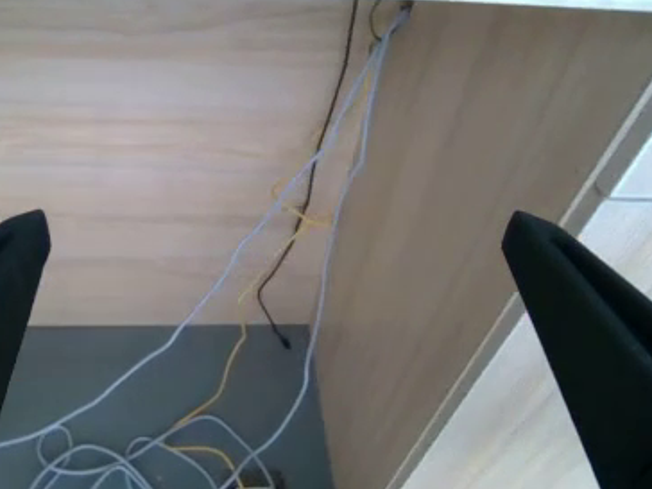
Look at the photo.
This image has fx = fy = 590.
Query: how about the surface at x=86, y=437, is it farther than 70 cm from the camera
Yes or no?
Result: Yes
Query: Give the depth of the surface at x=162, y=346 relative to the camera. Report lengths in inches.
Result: About 47.0 in
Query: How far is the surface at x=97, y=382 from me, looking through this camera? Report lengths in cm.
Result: About 112.9 cm
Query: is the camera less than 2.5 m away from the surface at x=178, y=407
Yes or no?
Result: Yes
